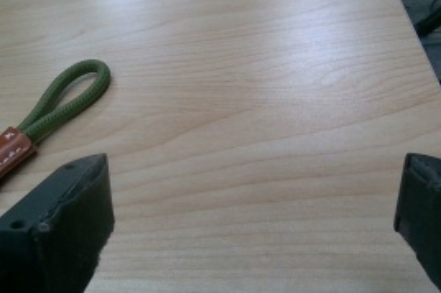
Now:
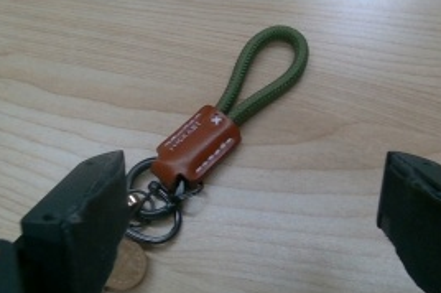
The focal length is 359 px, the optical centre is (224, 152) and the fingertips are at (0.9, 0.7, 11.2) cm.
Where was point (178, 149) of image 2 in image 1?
out of view
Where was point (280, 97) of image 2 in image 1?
[82, 112]
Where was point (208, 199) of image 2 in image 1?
[1, 205]
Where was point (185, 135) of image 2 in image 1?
out of view
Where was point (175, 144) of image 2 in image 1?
out of view
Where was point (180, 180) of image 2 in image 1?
out of view
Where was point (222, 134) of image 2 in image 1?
[13, 145]
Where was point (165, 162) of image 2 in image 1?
out of view
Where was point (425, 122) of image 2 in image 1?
[202, 103]
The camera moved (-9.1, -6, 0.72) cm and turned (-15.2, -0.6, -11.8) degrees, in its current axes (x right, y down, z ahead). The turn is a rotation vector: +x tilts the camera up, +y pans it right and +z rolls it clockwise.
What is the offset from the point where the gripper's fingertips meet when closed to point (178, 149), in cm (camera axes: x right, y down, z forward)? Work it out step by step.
In image 1: out of view, so can't triangulate
Depth by eye ≈ 15.1 cm
Right of the camera = (x − centre x) × depth / focal length = (178 − 224) × 15.1 / 359 = -1.9 cm
Down from the camera = (y − centre y) × depth / focal length = (149 − 152) × 15.1 / 359 = -0.1 cm
From the fingertips = (right, down, depth) − fingertips = (-1.9, -0.1, 15.1) − (0.9, 0.7, 11.2) = (-2.8, -0.8, 3.9) cm
Between the fingers? no
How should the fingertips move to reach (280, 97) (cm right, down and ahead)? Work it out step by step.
In image 1: (82, 112)
Lens distortion: small
Corrected for the turn = (82, 112) rotated by (15.2, 0.6, 11.8) degrees = (97, -20)
Disparity in x = 97 − 280 = -183 px
Pixels from centre = 97 − 224 = -127 px
Depth = (focal length × move right − pixels from centre × move ahead) / disparity = (359 × (-9.1) − (-127) × 0.72) / (-183) = (-3266.9 − (-91.44)) / (-183) = -3175.46 / (-183) = 17.4 cm
Right of the camera = (x − centre x) × depth / focal length = (280 − 224) × 17.4 / 359 = 2.7 cm
Down from the camera = (y − centre y) × depth / focal length = (97 − 152) × 17.4 / 359 = -2.7 cm
From the fingertips = (right, down, depth) − fingertips = (2.7, -2.7, 17.4) − (0.9, 0.7, 11.2) = (1.8, -3.4, 6.2) cm
Between the fingers? no
